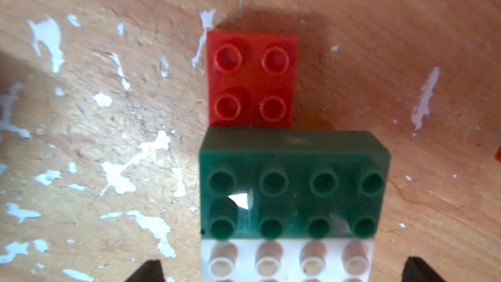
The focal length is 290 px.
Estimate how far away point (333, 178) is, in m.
0.09
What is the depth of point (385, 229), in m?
0.15
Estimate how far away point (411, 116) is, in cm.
13.6
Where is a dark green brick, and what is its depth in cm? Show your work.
Position in the image: (311, 177)
Opposite edges: (200, 183), (385, 186)
Size in pixels = √((385 − 200)² + (186 − 183)²) = 185 px
Actual size ≈ 6.1 cm
Depth = focal length × actual size / size in pixels = 290 × 6.1 / 185 = 9.6 cm
